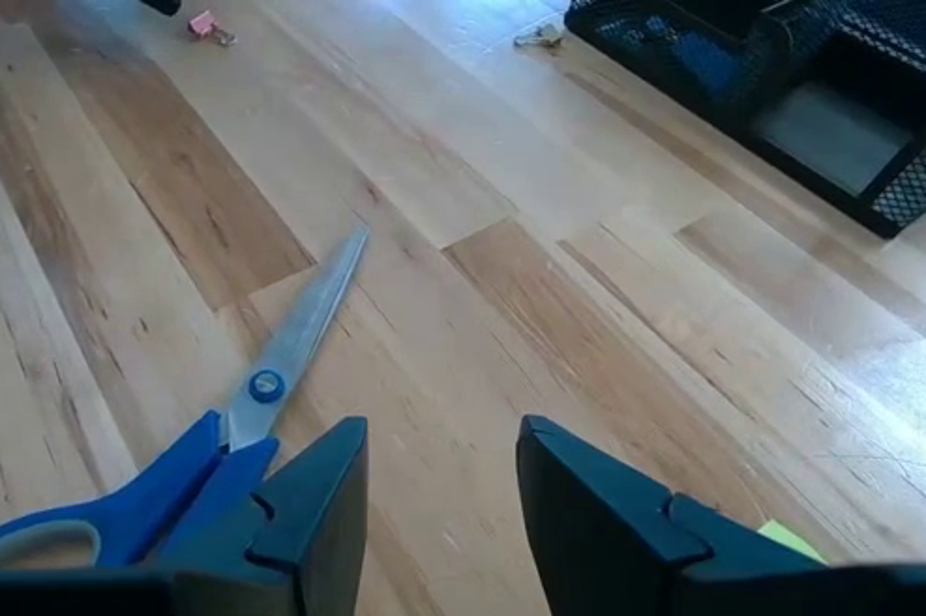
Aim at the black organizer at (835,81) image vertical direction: up
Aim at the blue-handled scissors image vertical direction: down
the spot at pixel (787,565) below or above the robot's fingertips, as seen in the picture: below
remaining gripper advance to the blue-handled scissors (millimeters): 55
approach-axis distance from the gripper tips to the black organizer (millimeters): 264
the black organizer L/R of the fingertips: right
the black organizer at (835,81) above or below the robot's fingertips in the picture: above
